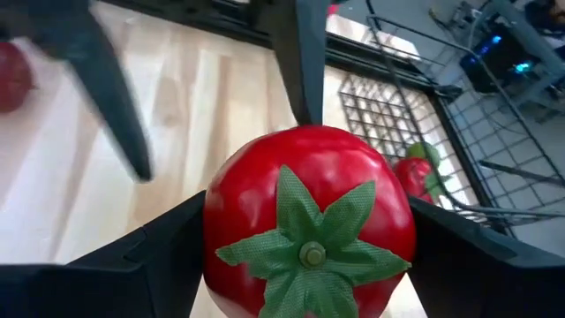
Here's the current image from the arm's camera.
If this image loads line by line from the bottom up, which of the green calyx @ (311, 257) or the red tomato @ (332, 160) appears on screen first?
the green calyx
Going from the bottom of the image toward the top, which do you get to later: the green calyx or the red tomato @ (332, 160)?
the red tomato
